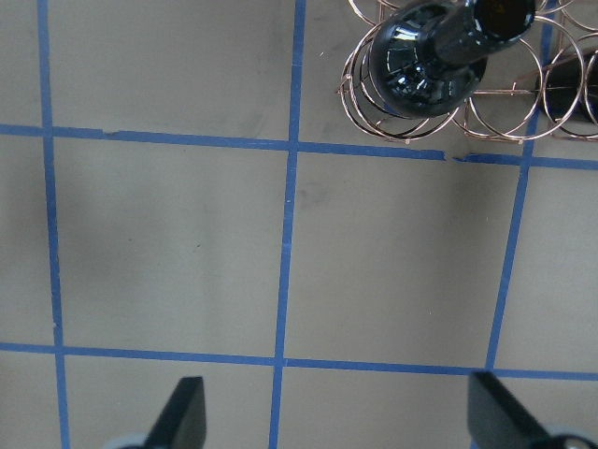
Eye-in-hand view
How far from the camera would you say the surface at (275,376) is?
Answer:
Seen from the camera, the surface at (275,376) lies at a depth of 48.9 cm.
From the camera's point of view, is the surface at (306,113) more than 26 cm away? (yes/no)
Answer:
yes
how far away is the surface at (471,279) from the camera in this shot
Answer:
The camera depth at the surface at (471,279) is 46.6 cm.
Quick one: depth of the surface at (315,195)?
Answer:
In camera coordinates, the surface at (315,195) has a depth of 44.4 cm.
